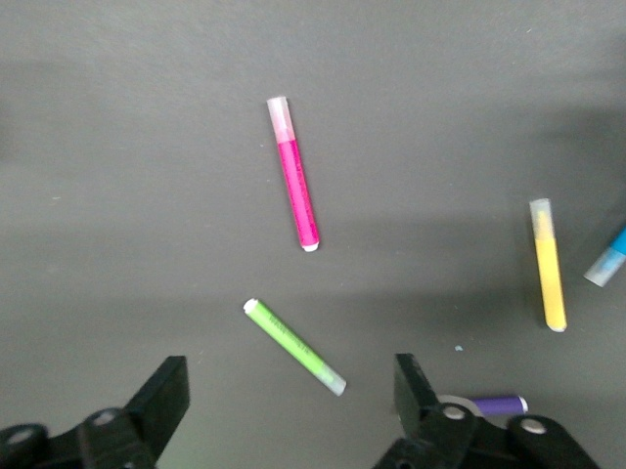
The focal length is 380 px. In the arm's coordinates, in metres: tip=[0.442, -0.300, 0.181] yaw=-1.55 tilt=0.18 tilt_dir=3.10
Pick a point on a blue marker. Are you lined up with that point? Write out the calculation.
Blue marker: pixel (611, 259)
Where the gripper would land: (306, 251)
Error right in the image ≈ 0.284 m
Error up in the image ≈ -0.013 m
Image right, in the arm's axes = (cos(yaw), sin(yaw)) = (cos(-1.55), sin(-1.55)) = (0.021, -1.000)
Image up, in the arm's axes = (-sin(yaw), cos(yaw)) = (1.000, 0.021)
Move = error right × image right + error up × image up = 0.284 × (0.021, -1.000) + (-0.013) × (1.000, 0.021) = (-0.007, -0.284) m
New position = tip + move = (0.442, -0.300) + (-0.007, -0.284) = (0.435, -0.584) m
Distance to move = √((-0.007)² + (-0.284)²) = 0.284 m
Lined up (within 0.02 m)? 0.284 ≥ 0.02, so no
